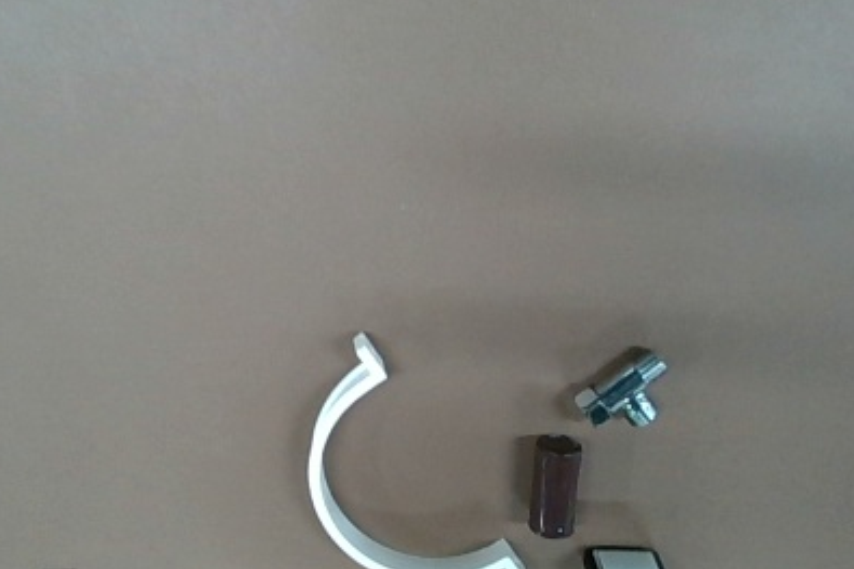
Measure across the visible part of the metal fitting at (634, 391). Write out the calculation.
True span ≈ 5.7 cm
Edge pixels: (595, 424), (667, 365)
Apparent span = √((667 − 595)² + (424 − 365)²) = 93 px
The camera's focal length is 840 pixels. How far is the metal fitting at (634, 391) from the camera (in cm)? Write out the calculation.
Distance = focal length × true span ÷ apparent span = 840 × 5.7 ÷ 93 = 51.5 cm
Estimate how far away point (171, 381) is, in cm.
53.5
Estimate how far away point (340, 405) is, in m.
0.522
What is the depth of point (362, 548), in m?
0.551
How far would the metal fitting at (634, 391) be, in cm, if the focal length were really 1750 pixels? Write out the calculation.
Distance = focal length × true span ÷ apparent span = 1750 × 5.7 ÷ 93 = 107.3 cm
